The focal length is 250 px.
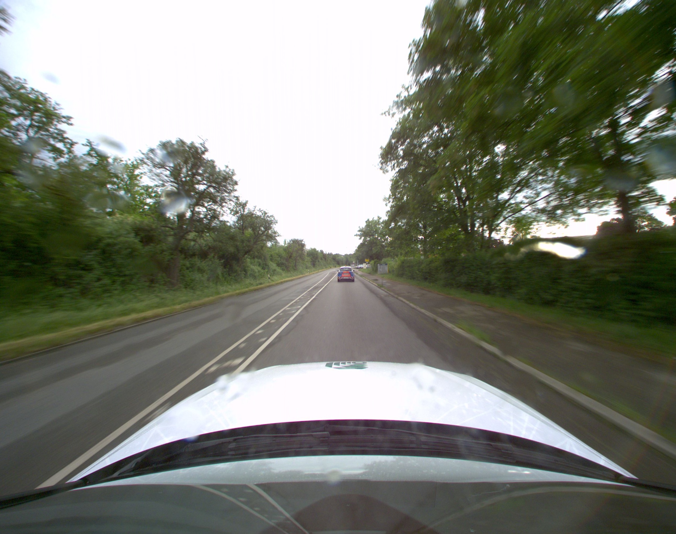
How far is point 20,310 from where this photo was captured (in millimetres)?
8438

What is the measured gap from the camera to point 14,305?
8635 mm

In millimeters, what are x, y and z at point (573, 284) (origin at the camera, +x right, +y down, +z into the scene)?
(6110, 495, 6684)

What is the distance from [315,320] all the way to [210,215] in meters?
13.5

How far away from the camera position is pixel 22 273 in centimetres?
913

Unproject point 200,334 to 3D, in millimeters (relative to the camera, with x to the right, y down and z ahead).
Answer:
(-3424, 1645, 6085)

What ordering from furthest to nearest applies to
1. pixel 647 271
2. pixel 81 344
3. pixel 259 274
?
pixel 259 274, pixel 81 344, pixel 647 271

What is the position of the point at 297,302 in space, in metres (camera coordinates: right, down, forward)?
(-1.88, 1.54, 10.57)

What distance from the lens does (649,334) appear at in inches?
173

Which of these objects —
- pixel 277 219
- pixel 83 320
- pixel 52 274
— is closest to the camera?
pixel 83 320

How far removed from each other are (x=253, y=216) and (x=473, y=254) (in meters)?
20.4

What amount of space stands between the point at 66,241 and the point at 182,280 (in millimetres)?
7952

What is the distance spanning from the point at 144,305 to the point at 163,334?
210 inches

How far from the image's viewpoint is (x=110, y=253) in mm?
13406

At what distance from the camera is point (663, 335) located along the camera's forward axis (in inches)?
168

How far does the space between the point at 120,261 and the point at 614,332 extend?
60.2 feet

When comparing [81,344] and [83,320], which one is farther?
[83,320]

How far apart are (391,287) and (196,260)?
15.3m

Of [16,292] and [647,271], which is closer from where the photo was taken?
[647,271]

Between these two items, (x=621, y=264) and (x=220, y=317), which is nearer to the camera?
(x=621, y=264)

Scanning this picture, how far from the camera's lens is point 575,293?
258 inches

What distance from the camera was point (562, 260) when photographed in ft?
23.1

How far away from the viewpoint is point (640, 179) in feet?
22.7
